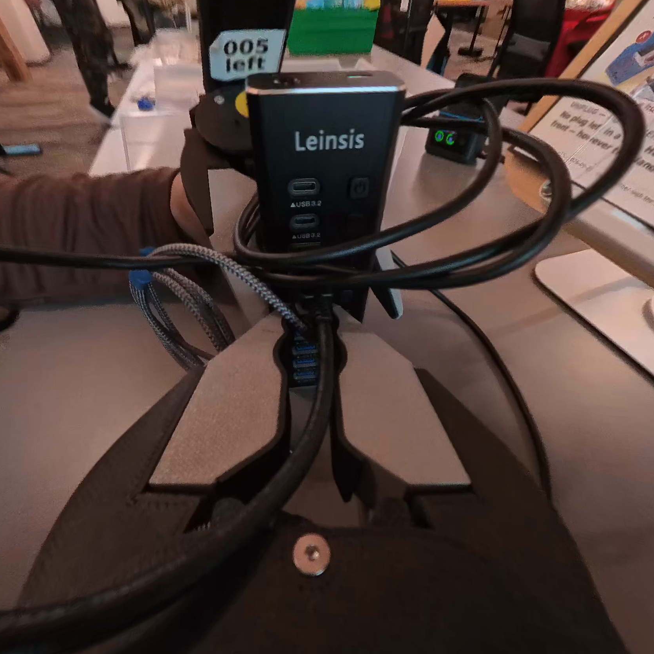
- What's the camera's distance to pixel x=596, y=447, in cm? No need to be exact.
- 20 cm
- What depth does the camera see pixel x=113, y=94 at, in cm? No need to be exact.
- 335 cm
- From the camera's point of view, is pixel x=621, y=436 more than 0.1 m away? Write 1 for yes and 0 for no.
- 1
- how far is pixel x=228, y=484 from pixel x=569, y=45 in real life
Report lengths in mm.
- 2820 mm
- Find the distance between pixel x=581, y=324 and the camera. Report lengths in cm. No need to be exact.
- 27 cm
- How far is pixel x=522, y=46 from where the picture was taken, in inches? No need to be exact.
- 83 in
